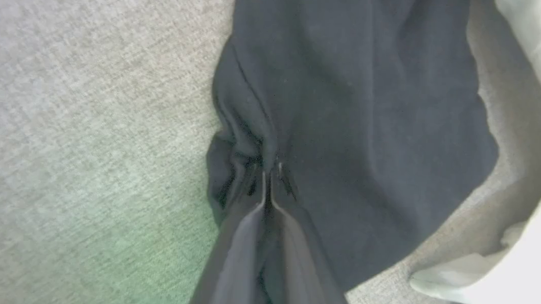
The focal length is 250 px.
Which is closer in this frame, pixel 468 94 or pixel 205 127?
pixel 205 127

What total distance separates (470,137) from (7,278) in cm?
23.8

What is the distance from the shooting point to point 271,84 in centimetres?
11.4

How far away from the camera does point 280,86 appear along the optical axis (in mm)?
115

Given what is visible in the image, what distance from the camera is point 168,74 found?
0.329ft

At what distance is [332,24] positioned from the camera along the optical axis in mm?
108

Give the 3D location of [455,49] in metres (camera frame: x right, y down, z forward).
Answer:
(0.108, -0.060, 0.147)

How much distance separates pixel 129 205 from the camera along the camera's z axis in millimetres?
101

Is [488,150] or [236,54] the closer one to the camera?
[236,54]

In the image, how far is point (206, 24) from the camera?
0.337ft

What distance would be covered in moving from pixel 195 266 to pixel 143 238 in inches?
1.00

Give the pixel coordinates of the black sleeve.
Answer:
[366,98]

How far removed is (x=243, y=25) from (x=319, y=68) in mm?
38

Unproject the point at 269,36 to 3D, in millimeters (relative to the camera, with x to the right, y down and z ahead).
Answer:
(0, -52, 111)

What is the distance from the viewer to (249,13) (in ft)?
0.35

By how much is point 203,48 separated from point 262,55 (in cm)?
2.6

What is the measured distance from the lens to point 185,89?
4.06 inches

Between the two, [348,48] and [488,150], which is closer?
[348,48]
